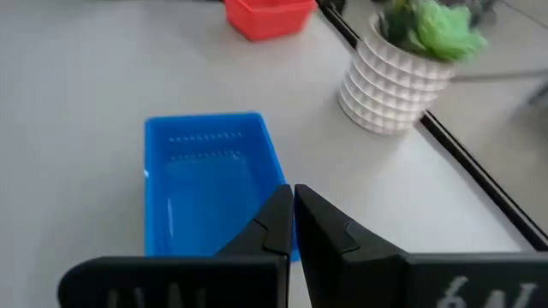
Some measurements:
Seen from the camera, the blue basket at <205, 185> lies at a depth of 29 centimeters.
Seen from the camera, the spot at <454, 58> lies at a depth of 32 centimeters.
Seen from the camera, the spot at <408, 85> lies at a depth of 34 centimeters.
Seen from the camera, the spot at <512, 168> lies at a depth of 154 centimeters.
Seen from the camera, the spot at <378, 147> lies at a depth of 39 centimeters.
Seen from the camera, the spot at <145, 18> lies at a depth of 48 centimeters.
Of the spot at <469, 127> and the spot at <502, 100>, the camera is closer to the spot at <469, 127>.
